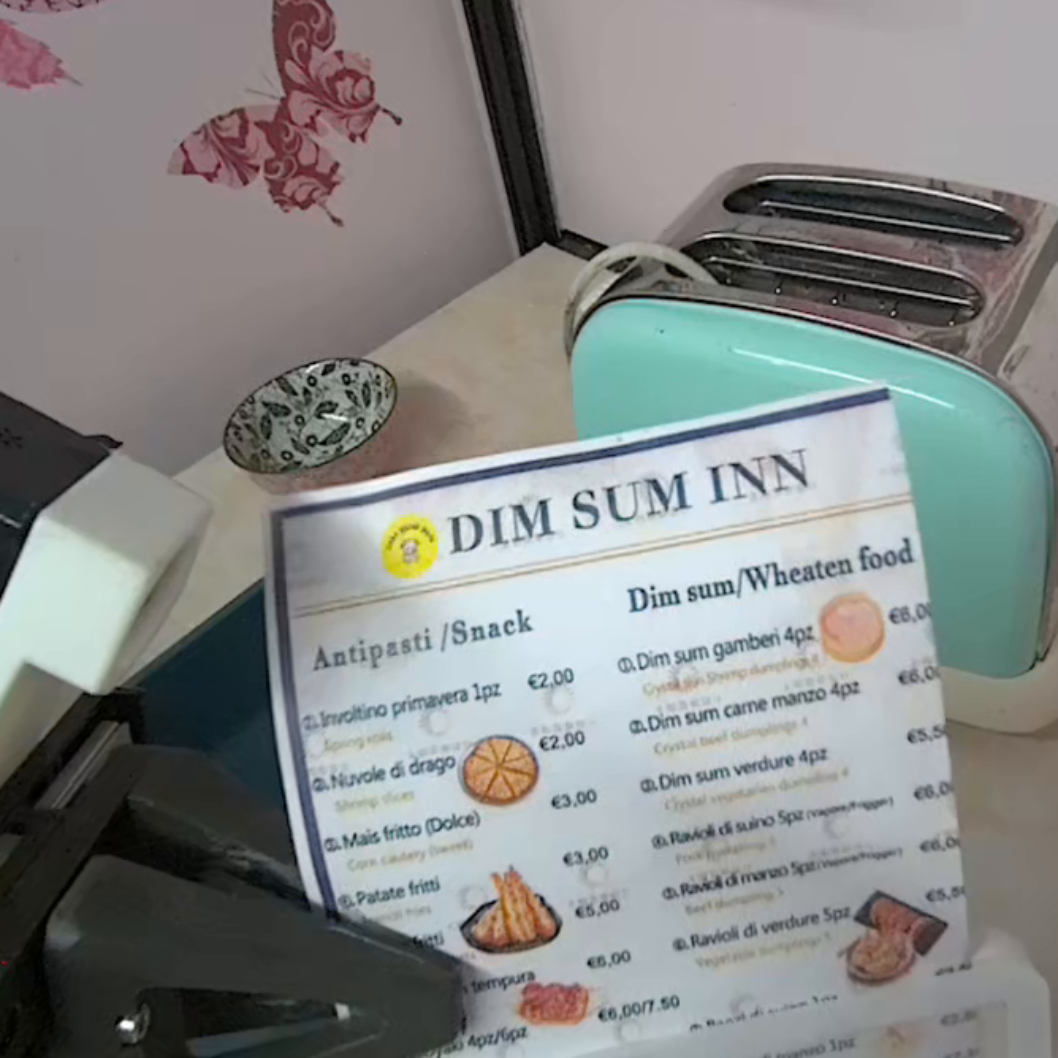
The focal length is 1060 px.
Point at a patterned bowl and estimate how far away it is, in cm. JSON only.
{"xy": [309, 420], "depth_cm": 76.4}
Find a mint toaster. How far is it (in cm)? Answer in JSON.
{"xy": [816, 281], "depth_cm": 48.9}
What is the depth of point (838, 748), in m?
0.228
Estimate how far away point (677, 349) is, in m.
0.494
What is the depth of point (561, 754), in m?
0.226
